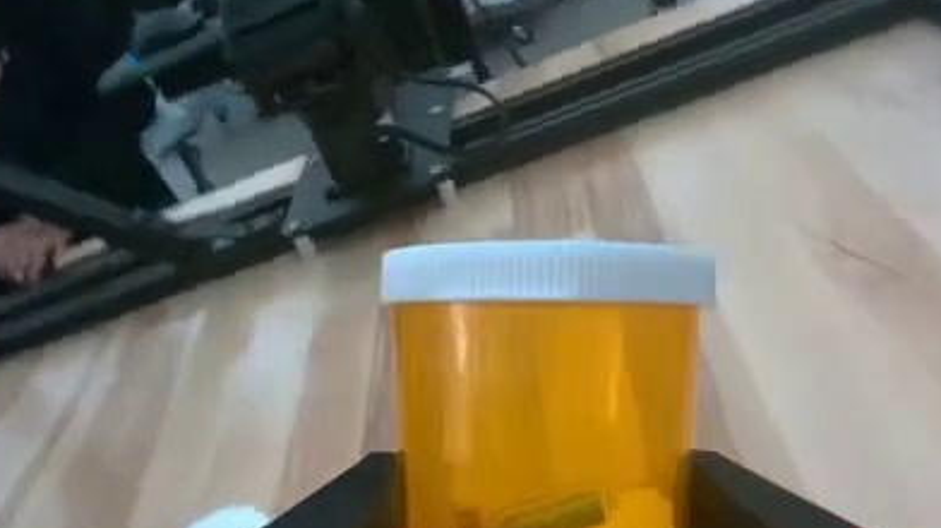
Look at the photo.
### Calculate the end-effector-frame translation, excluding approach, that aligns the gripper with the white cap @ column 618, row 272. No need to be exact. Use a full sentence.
In the plane normal to the approach direction, the tool must move to align with the white cap @ column 618, row 272 by 6 millimetres right and 33 millimetres up.

